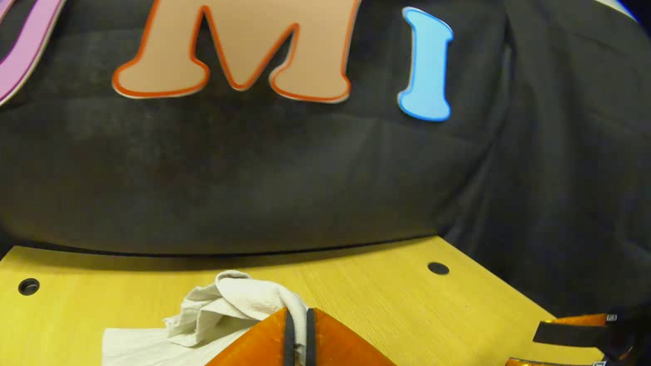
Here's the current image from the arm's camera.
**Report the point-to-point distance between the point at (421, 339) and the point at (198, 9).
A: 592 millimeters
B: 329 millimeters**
A: 592 millimeters

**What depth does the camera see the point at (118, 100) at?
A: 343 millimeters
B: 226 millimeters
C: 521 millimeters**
B: 226 millimeters

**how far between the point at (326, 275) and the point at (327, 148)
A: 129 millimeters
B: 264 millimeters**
B: 264 millimeters

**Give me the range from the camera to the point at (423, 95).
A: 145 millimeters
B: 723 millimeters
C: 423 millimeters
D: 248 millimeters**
C: 423 millimeters

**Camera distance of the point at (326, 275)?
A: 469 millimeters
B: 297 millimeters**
A: 469 millimeters

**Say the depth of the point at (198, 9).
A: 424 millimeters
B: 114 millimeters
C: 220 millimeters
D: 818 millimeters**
C: 220 millimeters

